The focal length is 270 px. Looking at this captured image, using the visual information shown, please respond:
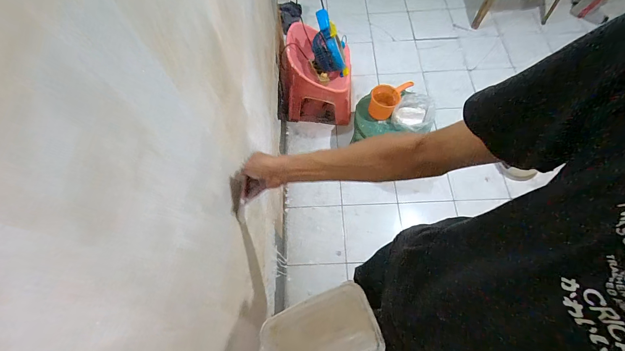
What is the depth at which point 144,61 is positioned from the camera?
286 mm

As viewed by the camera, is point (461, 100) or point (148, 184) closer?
point (148, 184)

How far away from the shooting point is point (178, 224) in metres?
0.34

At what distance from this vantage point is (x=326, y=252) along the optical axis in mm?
1341

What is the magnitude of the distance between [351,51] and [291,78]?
70.5 cm

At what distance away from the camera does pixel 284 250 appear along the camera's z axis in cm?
132.1

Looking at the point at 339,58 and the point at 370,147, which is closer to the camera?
the point at 370,147

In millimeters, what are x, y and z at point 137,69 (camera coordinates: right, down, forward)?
(-175, -107, 276)

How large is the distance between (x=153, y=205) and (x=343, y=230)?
117.7cm

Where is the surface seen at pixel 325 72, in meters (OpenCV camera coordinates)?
(0.064, -0.521, 1.381)

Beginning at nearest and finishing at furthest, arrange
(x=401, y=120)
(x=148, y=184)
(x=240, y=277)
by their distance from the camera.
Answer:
(x=148, y=184)
(x=240, y=277)
(x=401, y=120)

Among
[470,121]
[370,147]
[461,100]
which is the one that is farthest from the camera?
[461,100]

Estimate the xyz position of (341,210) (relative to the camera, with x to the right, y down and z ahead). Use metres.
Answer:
(0.149, 0.180, 1.423)

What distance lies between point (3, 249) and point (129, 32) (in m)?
0.21

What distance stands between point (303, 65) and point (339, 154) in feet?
3.38

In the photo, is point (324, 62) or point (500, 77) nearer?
point (324, 62)

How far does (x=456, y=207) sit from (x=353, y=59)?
1.16 meters

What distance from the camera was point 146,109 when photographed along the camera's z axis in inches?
11.25

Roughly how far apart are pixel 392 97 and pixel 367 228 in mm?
655

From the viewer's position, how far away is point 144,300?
10.44 inches

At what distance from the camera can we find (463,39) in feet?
6.18

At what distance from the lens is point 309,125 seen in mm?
1599

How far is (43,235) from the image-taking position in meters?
0.17
